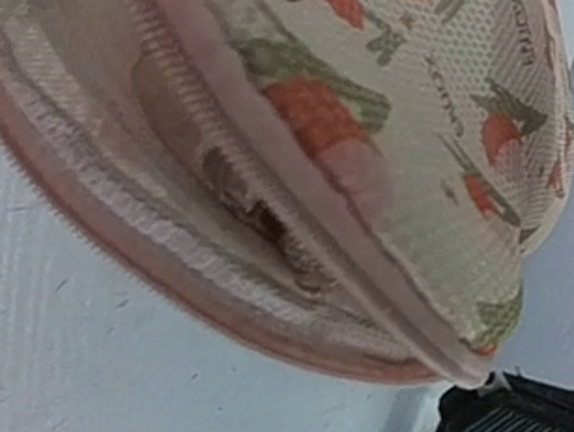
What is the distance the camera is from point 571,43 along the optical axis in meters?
0.531

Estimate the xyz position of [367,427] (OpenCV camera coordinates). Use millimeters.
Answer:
(59, 161, 467)

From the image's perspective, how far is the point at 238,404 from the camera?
302 mm

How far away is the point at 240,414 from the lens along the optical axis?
306 mm

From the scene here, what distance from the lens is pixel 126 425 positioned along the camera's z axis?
0.239 m

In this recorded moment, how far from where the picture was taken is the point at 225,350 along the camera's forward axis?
27.5 centimetres

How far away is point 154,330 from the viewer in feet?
0.766

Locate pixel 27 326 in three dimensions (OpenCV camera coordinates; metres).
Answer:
(-0.080, 0.033, 0.184)

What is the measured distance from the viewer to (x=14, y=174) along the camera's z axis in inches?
6.44

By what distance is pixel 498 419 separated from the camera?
0.442ft

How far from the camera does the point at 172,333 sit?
0.794ft
